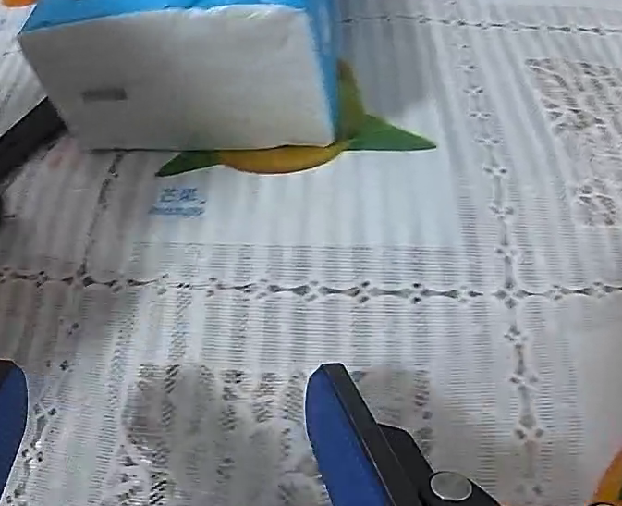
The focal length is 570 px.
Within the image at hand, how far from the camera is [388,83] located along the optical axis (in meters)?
0.195

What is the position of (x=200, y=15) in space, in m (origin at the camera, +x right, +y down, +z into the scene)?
(-0.027, -0.062, 0.139)

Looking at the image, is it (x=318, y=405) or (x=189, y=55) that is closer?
(x=318, y=405)

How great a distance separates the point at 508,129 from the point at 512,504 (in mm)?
116

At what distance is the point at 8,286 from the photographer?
0.518 ft

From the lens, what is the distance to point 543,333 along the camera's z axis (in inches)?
5.56

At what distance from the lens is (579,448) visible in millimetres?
124

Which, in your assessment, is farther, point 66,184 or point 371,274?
point 66,184

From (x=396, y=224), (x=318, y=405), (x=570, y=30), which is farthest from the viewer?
(x=570, y=30)

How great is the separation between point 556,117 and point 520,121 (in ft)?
0.048

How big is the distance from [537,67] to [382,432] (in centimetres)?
15.7

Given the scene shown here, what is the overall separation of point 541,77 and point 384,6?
2.78 inches

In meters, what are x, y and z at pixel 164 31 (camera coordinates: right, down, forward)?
(-0.038, -0.060, 0.143)

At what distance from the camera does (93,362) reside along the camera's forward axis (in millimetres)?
144

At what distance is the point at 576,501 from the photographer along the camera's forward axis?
0.383 ft

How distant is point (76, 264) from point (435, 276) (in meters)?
0.105

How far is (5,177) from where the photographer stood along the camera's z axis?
0.182m

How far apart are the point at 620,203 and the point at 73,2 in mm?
178

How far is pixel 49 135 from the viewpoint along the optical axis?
0.194 meters

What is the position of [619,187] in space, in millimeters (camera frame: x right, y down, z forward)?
(102, -19, 165)

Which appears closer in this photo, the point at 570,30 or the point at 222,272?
the point at 222,272

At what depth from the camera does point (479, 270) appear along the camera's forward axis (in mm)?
153

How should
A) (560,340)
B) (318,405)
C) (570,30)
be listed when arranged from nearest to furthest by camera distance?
(318,405) → (560,340) → (570,30)
